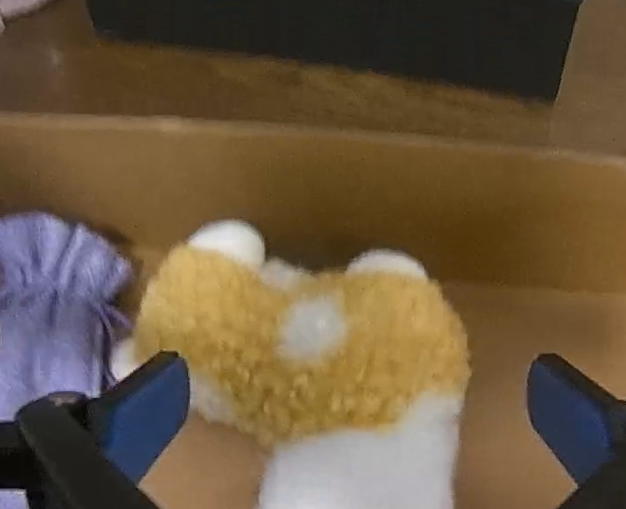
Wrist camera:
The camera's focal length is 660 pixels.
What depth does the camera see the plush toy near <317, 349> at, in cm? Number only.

17.6

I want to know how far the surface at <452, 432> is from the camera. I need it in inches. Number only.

6.8

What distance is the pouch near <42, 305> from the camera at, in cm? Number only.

22.2

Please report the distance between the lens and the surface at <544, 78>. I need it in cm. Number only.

28.0

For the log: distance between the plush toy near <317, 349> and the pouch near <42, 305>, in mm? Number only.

108

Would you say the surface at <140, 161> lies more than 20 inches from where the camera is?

No

